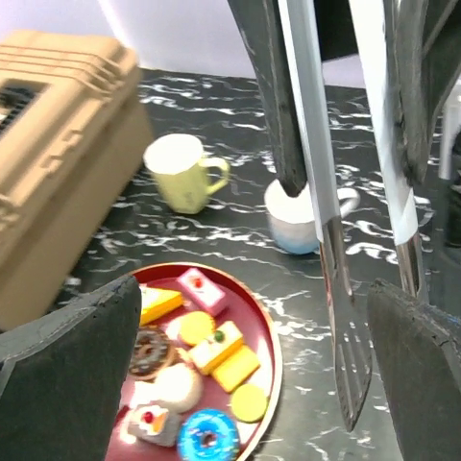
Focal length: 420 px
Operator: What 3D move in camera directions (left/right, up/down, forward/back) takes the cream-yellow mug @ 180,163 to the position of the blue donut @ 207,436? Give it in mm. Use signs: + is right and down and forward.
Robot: [55, 332, -129]
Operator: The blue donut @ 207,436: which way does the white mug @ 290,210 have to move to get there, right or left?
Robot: left
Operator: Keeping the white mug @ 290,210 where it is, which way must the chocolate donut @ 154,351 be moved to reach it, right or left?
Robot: right
